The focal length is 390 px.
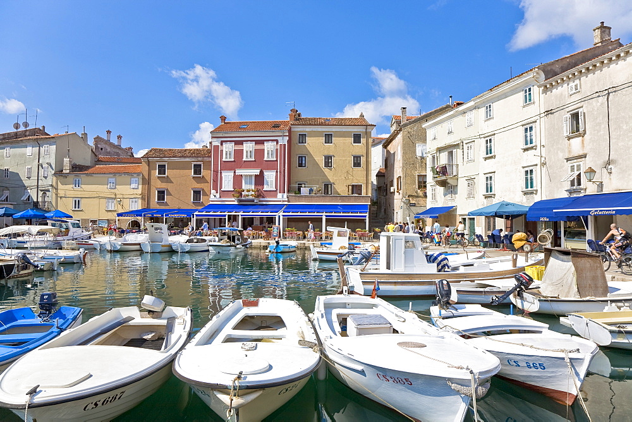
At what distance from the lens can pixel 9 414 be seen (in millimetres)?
5656

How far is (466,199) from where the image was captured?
102 feet

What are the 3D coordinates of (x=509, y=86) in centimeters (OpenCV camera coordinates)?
(1323, -849, 2684)

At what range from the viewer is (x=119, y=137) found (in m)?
60.4

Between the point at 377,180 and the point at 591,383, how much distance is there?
153ft

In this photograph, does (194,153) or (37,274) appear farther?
(194,153)

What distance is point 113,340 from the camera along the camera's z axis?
7457 millimetres

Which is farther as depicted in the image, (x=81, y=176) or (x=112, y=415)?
(x=81, y=176)

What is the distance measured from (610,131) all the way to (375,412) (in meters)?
21.3

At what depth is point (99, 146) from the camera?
182 feet

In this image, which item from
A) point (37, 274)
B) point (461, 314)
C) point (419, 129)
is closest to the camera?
point (461, 314)

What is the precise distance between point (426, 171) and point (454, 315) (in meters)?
30.6

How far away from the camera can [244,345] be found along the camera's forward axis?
234 inches

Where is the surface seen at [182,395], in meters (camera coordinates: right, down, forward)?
(-2.23, 3.10, 6.58)

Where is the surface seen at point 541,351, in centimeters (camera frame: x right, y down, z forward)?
(353, 220, 613)

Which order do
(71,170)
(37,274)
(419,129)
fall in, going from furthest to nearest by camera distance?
1. (71,170)
2. (419,129)
3. (37,274)

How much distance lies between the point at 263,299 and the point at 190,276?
11463mm

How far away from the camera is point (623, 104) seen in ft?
64.5

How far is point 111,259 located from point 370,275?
66.2 ft

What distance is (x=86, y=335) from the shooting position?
23.2 feet

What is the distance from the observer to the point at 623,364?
25.8ft

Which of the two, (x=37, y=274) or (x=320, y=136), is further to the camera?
(x=320, y=136)

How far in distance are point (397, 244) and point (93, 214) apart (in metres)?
42.2
